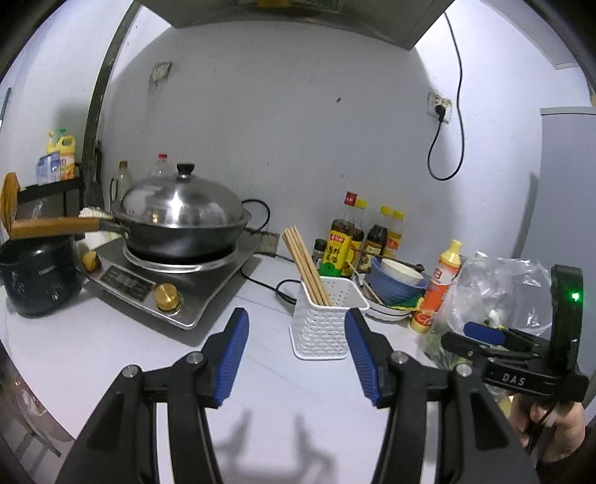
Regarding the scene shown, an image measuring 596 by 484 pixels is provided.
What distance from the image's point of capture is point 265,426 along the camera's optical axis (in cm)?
23.2

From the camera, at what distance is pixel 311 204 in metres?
0.70

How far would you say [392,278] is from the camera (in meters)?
0.48

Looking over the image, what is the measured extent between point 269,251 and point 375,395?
69.9 cm

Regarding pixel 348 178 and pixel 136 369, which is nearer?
pixel 136 369

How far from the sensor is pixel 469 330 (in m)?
0.21

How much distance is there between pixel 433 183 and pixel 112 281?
0.89 meters

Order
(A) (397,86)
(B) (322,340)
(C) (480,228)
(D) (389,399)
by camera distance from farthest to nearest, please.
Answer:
1. (C) (480,228)
2. (A) (397,86)
3. (B) (322,340)
4. (D) (389,399)

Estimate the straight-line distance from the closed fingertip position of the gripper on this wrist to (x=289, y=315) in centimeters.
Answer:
35.9

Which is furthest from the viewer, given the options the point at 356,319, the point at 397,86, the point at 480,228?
the point at 480,228

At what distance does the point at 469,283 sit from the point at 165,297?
1.718 feet

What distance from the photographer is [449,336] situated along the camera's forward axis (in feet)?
0.58

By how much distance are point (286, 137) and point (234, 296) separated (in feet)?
1.58

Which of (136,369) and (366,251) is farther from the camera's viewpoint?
(366,251)

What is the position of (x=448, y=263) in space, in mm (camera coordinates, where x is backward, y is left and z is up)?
(-421, -338, -20)

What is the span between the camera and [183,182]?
40.5 centimetres

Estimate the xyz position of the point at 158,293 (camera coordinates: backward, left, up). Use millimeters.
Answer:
(-297, 206, -59)

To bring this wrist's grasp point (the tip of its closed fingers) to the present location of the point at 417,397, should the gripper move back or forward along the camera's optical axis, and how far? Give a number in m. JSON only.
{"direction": "back", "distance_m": 0.075}

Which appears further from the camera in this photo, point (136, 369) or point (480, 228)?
point (480, 228)

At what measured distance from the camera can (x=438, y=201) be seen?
2.099ft

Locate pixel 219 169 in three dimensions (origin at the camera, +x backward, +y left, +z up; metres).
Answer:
(-0.685, 0.248, 0.274)

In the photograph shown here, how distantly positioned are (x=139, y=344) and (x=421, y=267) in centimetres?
73.0

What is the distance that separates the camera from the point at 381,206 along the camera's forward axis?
2.202ft

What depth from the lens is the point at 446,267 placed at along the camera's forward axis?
1.395 feet

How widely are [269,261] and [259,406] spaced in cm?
48.5

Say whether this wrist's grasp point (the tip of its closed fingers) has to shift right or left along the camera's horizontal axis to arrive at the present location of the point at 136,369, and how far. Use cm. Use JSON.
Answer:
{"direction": "left", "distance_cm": 6.0}

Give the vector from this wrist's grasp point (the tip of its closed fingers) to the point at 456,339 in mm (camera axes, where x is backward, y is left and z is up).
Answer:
(-38, -156, -48)
